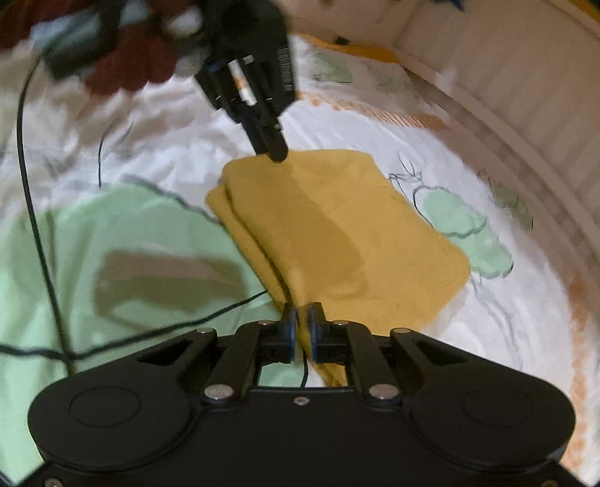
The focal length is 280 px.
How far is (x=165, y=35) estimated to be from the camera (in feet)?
0.366

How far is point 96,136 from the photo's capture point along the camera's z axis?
0.194 meters

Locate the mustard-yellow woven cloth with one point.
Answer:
(338, 233)

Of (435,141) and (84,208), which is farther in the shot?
(435,141)

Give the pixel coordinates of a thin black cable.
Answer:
(32, 211)

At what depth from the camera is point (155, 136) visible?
0.238 metres

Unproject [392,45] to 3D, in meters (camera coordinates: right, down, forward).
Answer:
(0.468, -1.052, 1.143)

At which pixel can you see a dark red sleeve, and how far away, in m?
(132, 63), 0.108 m

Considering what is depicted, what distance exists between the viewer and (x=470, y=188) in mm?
666

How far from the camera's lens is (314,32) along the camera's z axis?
911mm

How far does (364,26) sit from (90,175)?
4.467 ft

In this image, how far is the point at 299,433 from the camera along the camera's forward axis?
0.147ft

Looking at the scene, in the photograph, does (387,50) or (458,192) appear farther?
(387,50)

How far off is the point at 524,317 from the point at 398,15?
4.781 ft

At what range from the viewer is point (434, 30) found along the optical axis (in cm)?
96.9

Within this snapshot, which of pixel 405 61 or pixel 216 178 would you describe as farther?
pixel 405 61

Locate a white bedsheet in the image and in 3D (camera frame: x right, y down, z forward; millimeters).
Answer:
(180, 123), at (-139, -139, 275)

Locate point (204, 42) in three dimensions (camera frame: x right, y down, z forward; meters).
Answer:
(-0.061, -0.124, 0.130)

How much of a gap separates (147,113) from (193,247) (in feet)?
0.630

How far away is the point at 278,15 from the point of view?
11.9 centimetres

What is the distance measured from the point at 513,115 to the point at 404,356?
1320 millimetres
